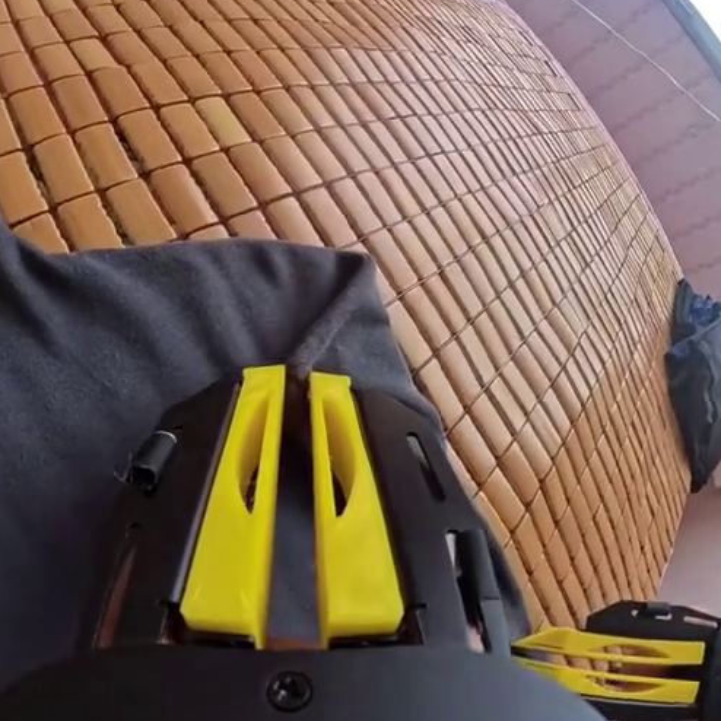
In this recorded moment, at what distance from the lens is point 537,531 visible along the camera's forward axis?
0.271m

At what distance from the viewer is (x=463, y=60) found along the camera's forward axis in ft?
1.435

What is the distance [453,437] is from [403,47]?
0.392 meters

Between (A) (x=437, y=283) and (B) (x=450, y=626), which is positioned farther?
(A) (x=437, y=283)

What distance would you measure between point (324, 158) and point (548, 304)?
234mm

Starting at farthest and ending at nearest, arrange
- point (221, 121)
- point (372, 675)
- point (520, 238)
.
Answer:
1. point (520, 238)
2. point (221, 121)
3. point (372, 675)

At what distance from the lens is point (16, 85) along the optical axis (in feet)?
0.473

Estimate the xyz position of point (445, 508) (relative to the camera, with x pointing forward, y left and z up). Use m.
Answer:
(0.081, -0.018, -0.030)

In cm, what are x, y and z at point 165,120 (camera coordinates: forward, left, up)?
(19.2, 10.6, 13.8)

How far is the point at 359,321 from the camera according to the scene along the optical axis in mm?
228

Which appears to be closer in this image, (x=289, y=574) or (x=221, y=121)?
(x=289, y=574)

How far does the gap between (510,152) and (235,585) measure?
0.477 meters

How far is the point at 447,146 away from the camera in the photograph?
1.115 feet

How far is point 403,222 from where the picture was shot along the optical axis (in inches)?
10.74

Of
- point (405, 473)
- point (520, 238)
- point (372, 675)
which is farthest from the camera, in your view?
point (520, 238)

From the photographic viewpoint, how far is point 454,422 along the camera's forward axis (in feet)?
0.814

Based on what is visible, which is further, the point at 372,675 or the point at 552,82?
the point at 552,82

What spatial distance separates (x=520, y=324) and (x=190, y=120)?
0.907 ft

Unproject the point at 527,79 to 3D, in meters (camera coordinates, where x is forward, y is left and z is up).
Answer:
(0.566, -0.290, 0.461)

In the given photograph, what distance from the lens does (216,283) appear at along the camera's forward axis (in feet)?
0.601

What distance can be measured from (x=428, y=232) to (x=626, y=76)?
1.425 meters

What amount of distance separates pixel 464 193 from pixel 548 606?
33.3 cm

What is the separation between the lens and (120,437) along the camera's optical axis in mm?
145
